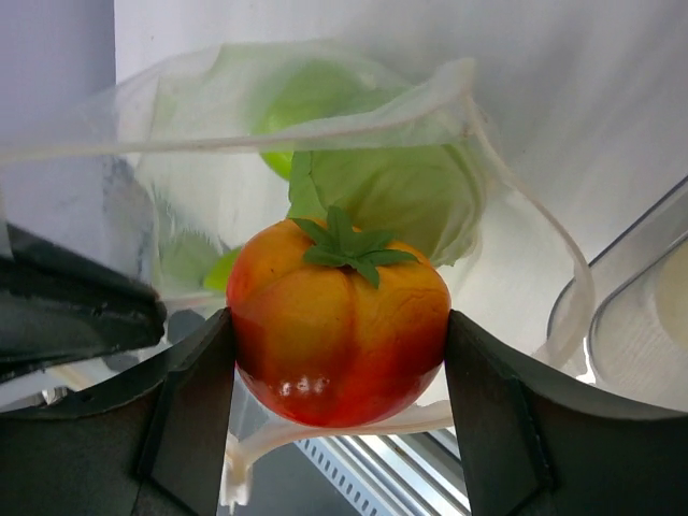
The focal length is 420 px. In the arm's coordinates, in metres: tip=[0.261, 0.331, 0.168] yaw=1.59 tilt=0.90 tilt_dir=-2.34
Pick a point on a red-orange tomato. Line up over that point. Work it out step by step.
Red-orange tomato: pixel (338, 352)
Where the gripper would land: (512, 240)
Offset right in the picture ~ 0.020 m (measured in the arm's xy plane; from this camera angle, the point appears left of the landing spot)
Offset up in the picture ~ 0.003 m
Picture right, in the arm's axes = (cos(yaw), sin(yaw)) = (cos(1.59), sin(1.59)) = (-0.019, 1.000)
Picture up, in the arm's axes = (-sin(yaw), cos(yaw)) = (-1.000, -0.019)
Move = offset right * picture right + offset up * picture up = 0.020 * (-0.019, 1.000) + 0.003 * (-1.000, -0.019) = (-0.003, 0.020) m
Target = tip + move = (0.261, 0.331) + (-0.003, 0.020) = (0.258, 0.351) m
Length of the move = sqrt((-0.003)**2 + 0.020**2) = 0.02022 m
Already lined up (within 0.02 m)? 0.02022 >= 0.02, so no
